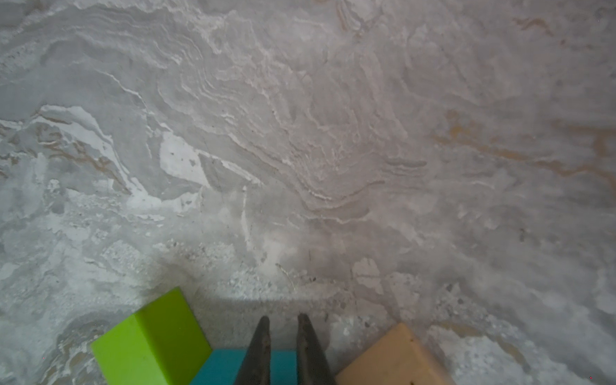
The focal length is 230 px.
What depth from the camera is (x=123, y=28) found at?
125mm

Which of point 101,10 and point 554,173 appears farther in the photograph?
point 101,10

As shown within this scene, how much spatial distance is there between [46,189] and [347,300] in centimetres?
18.6

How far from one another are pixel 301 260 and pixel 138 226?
93 mm

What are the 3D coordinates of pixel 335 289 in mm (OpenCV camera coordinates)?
(13, 43, 112)

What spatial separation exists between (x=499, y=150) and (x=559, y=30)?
0.161 feet

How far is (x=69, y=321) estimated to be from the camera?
12.6 centimetres

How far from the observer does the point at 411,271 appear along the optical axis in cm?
10.9

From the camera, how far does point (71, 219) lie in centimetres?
12.7

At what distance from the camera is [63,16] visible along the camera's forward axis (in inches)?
5.09

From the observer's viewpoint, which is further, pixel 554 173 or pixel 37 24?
pixel 37 24

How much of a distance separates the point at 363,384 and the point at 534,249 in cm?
8.6

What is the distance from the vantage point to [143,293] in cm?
12.1

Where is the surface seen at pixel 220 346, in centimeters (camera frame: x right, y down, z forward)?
(-4.6, 7.5, 11.6)

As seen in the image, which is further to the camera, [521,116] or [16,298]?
[16,298]

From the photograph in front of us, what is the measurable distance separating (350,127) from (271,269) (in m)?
0.075

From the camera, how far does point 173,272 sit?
0.392ft

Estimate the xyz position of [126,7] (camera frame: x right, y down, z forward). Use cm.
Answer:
(-10.4, -9.9, 12.5)

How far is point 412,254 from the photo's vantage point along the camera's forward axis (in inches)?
4.29

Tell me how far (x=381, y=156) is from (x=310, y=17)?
0.234 ft

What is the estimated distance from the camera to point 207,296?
4.63 inches
